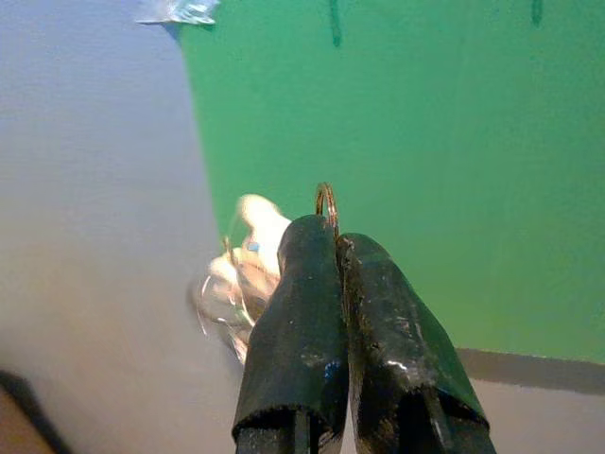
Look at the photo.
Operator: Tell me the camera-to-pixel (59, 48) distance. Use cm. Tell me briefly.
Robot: In this image, the depth of pixel (59, 48) is roughly 24.8cm.
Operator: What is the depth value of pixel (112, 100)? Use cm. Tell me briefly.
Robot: Pixel (112, 100) sits 25.7cm from the camera.
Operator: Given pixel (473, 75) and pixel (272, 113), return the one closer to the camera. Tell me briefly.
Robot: Of pixel (473, 75) and pixel (272, 113), the lower depth value goes to pixel (473, 75).
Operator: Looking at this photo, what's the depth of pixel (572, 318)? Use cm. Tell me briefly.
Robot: The camera sees pixel (572, 318) at a depth of 25.2cm.
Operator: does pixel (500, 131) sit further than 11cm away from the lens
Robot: Yes
